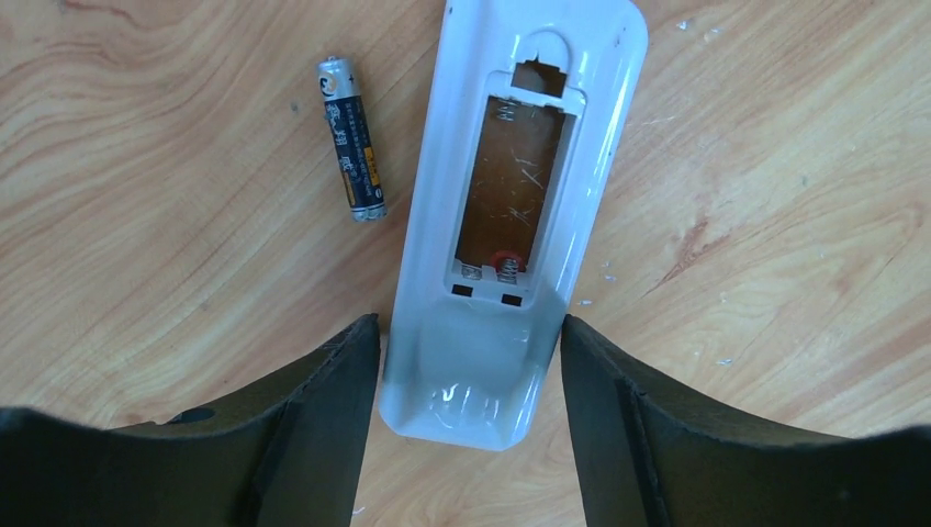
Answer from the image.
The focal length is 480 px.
Along the gripper's pointing direction, the white remote control at pixel (x=516, y=210) lies ahead of the fingertips by 0.6 in.
Compared with the jaws, the white remote control at pixel (x=516, y=210) is off to the right.
